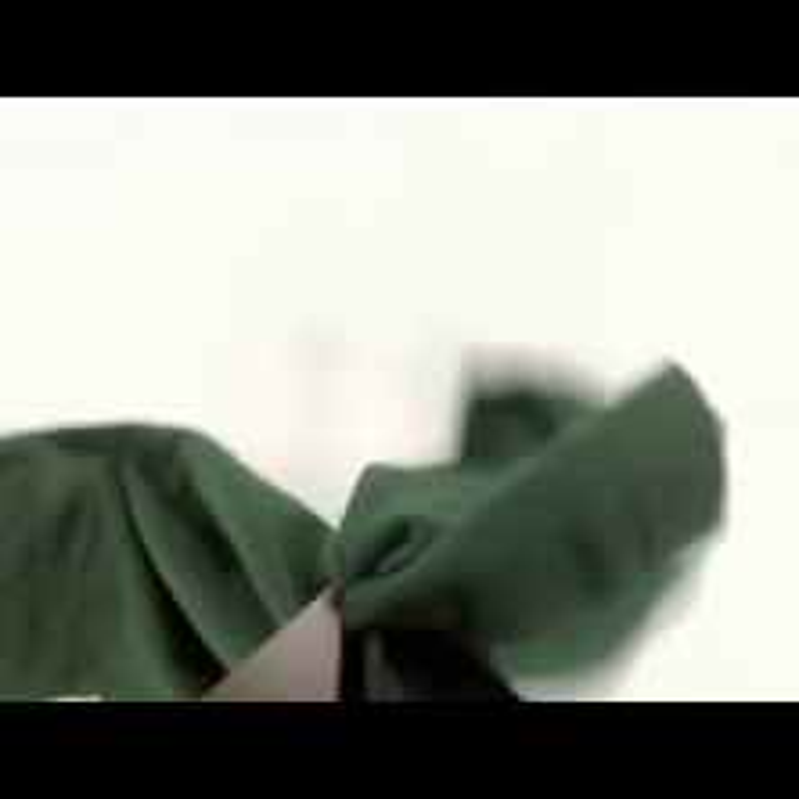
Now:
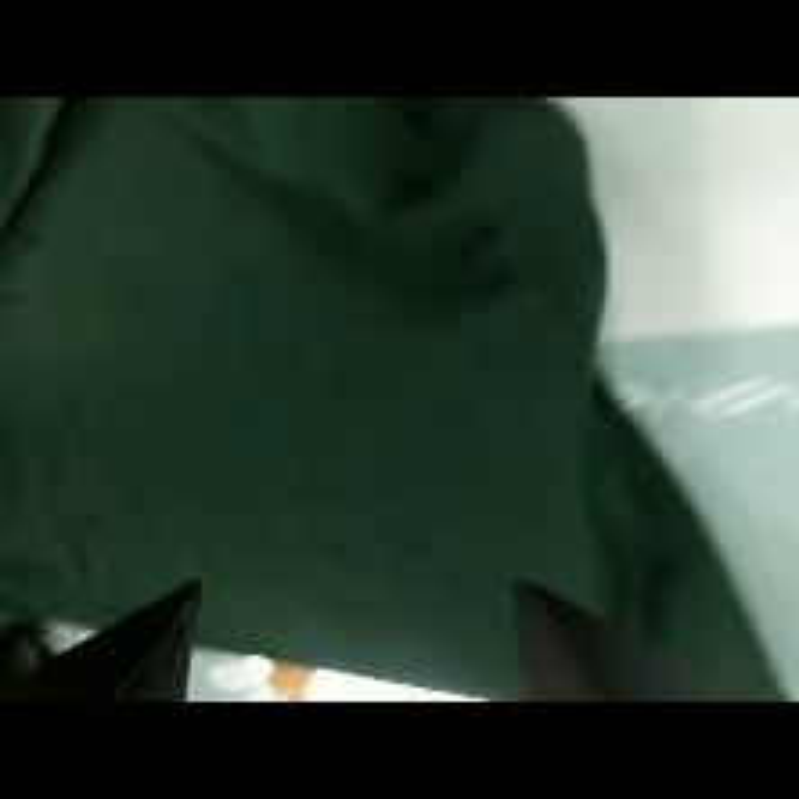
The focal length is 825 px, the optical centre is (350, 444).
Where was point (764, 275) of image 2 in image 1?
out of view
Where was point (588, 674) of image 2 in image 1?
on the gripper
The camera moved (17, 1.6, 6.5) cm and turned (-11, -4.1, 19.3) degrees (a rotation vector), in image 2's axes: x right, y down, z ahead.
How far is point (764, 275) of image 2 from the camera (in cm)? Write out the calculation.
Match in image 1: out of view, so can't triangulate
Estimated depth ≈ 21.7 cm
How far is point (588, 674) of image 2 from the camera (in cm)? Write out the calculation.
Match in image 1: it moves with the camera, so can't triangulate
Estimated depth ≈ 15.2 cm
